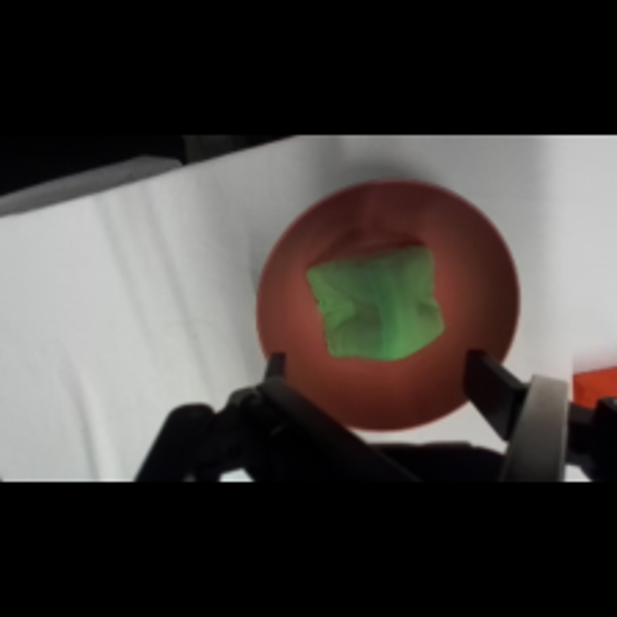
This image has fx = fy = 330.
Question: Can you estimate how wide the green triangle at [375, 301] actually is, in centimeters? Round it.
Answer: 9

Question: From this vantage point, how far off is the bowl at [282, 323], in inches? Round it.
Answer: 10

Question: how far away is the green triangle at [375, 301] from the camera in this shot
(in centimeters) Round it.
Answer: 24

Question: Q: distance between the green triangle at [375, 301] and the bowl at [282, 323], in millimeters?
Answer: 71

